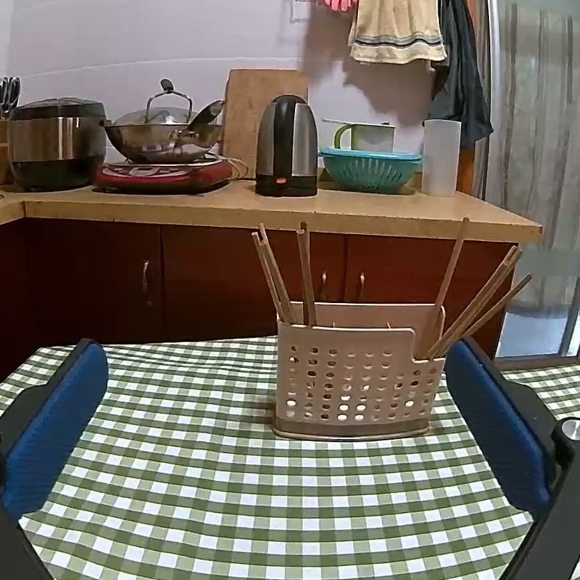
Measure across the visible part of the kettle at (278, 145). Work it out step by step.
Physical size ≈ 13.8 cm
Opposite edges: (257, 145), (317, 145)
Size in pixels = 317 - 257 = 60 px
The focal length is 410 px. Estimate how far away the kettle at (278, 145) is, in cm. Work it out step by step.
Distance = focal length * physical size / size in pixels = 410 * 13.8 / 60 = 94.3 cm
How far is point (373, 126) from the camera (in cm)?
107.7
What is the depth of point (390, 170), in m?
1.019
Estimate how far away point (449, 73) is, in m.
1.126
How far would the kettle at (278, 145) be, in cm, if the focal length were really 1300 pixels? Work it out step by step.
Distance = focal length * physical size / size in pixels = 1300 * 13.8 / 60 = 299.0 cm
